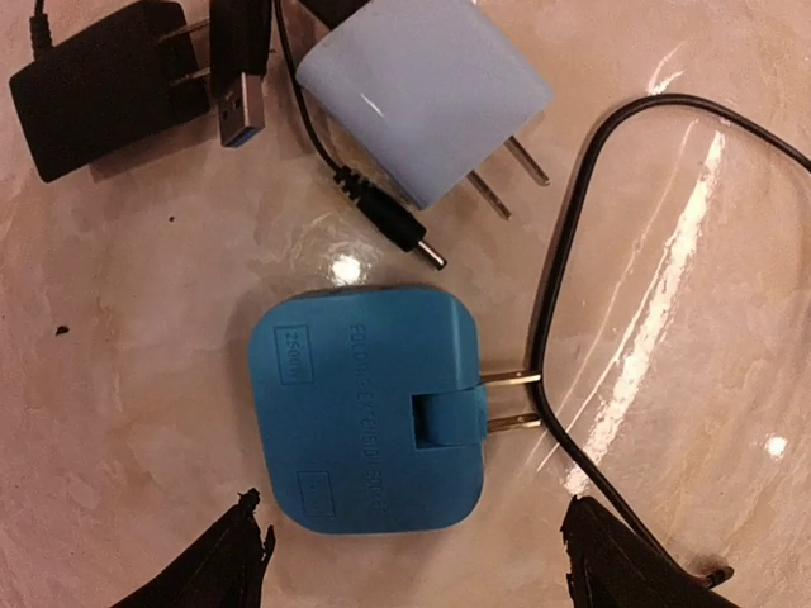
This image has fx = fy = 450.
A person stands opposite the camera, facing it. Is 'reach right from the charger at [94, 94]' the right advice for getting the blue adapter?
no

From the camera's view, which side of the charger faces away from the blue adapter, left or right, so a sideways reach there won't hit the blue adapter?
left

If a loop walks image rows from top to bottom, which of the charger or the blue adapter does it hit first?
the charger

